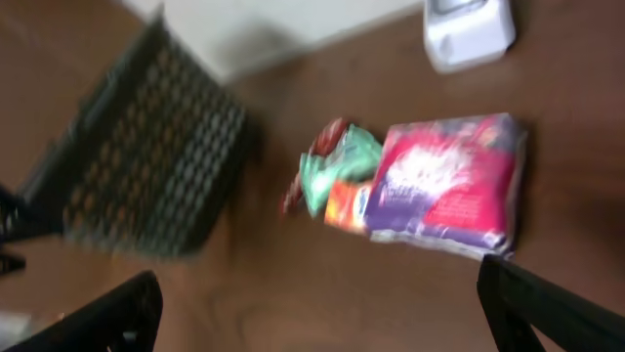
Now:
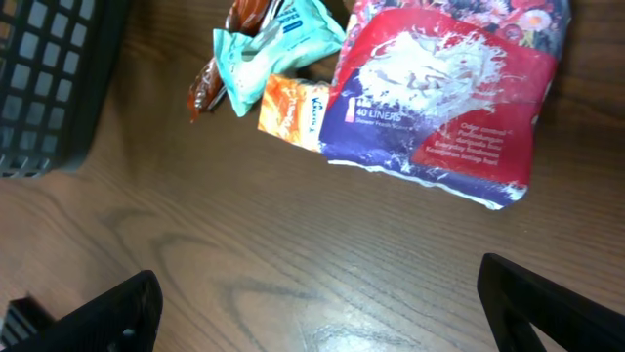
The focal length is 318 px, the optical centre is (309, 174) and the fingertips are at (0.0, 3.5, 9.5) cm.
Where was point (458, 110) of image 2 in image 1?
[449, 185]
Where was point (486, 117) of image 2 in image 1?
[468, 188]
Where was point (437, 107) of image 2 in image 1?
[436, 184]
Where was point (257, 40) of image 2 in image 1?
[328, 159]
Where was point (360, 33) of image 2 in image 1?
[390, 148]
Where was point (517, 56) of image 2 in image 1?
[483, 151]
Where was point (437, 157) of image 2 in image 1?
[439, 217]
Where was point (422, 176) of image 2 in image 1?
[432, 233]
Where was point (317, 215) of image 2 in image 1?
[365, 282]
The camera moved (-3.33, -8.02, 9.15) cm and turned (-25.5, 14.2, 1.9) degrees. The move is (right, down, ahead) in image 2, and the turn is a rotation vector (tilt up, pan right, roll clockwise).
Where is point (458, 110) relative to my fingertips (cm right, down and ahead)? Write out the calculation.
Same point in image 1: (449, 185)
Lens distortion: small
Without the rotation = (449, 185) rotated by (25.5, -14.2, -1.9) degrees = (367, 36)
Parallax in x = 367 - 458 = -91 px
Pixels from centre = 367 - 309 = 58 px
Depth = (focal length * move right - pixels from centre * move ahead) / parallax = (318 * (-3.33) - 58 * 9.15) / (-91) = (-1058.94 - 530.7) / (-91) = -1589.64 / (-91) = 17.5 cm
Right of the camera = (x - centre x) * depth / focal length = (458 - 309) * 17.5 / 318 = 8.2 cm
Down from the camera = (y - centre y) * depth / focal length = (110 - 174) * 17.5 / 318 = -3.5 cm
From the fingertips = (right, down, depth) - fingertips = (8.2, -3.5, 17.5) - (0.0, 3.5, 9.5) = (8.2, -7.0, 8.0) cm
Would closing now pinch that exact spot? no
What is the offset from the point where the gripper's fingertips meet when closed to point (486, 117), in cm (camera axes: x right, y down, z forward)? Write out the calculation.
Same point in image 1: (468, 188)
Lens distortion: small
Without the rotation = (468, 188) rotated by (25.5, -14.2, -1.9) degrees = (385, 40)
Parallax in x = 385 - 486 = -101 px
Pixels from centre = 385 - 309 = 76 px
Depth = (focal length * move right - pixels from centre * move ahead) / parallax = (318 * (-3.33) - 76 * 9.15) / (-101) = (-1058.94 - 695.4) / (-101) = -1754.34 / (-101) = 17.4 cm
Right of the camera = (x - centre x) * depth / focal length = (486 - 309) * 17.4 / 318 = 9.7 cm
Down from the camera = (y - centre y) * depth / focal length = (117 - 174) * 17.4 / 318 = -3.1 cm
From the fingertips = (right, down, depth) - fingertips = (9.7, -3.1, 17.4) - (0.0, 3.5, 9.5) = (9.7, -6.6, 7.9) cm
Would closing now pinch that exact spot? no
